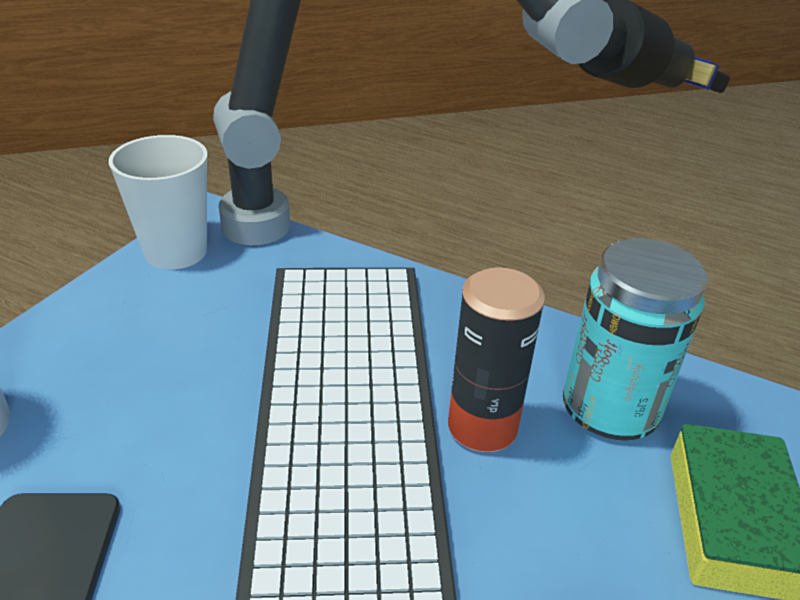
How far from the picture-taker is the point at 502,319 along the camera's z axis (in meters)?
0.459

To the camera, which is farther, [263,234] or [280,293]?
[263,234]

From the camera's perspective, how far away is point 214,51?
8.328 ft

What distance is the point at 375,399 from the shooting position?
0.556 m

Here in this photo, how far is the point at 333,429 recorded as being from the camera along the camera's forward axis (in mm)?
532

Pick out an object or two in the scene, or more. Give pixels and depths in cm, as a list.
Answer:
- can (493, 357): 48.0 cm
- jar (633, 337): 48.9 cm

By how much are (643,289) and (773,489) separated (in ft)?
0.513

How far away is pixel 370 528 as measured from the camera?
468 millimetres

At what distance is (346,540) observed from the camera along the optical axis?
0.464 m

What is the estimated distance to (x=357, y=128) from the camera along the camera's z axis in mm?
2808

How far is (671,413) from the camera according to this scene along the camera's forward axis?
0.580 metres

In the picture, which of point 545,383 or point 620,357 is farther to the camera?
point 545,383

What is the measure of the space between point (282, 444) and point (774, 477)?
333 millimetres

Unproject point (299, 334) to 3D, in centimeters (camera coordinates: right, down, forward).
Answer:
(-8.4, 2.9, 61.6)

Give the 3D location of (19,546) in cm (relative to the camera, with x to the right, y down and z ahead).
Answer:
(-23.6, 15.3, 45.9)

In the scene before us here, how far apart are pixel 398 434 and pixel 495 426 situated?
7.0cm

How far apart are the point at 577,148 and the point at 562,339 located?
224.4 cm

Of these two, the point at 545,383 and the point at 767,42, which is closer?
the point at 545,383
